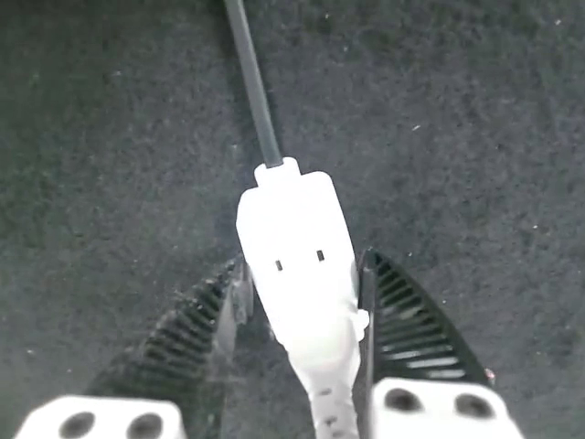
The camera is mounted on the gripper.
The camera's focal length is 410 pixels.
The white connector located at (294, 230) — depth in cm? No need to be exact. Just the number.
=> 11
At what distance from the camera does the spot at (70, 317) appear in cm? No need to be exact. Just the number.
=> 14
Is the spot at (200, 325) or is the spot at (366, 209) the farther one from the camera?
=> spot at (366, 209)
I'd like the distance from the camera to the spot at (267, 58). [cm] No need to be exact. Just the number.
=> 11
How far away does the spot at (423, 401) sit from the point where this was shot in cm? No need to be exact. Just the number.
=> 8
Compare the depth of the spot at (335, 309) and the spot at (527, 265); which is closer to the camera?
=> spot at (335, 309)
